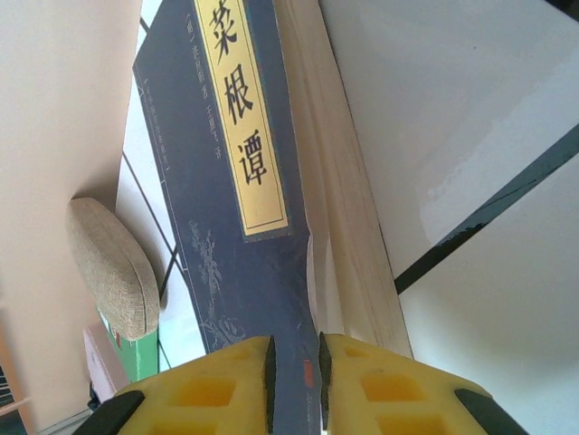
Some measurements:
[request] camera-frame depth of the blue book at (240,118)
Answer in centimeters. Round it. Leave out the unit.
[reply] 12
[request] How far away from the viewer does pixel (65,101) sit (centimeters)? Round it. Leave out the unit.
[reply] 24
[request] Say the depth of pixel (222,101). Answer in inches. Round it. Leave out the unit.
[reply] 5
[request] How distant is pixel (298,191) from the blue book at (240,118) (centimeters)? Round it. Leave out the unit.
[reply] 4
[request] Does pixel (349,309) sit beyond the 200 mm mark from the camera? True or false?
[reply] false
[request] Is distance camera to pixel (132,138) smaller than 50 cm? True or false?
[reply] true
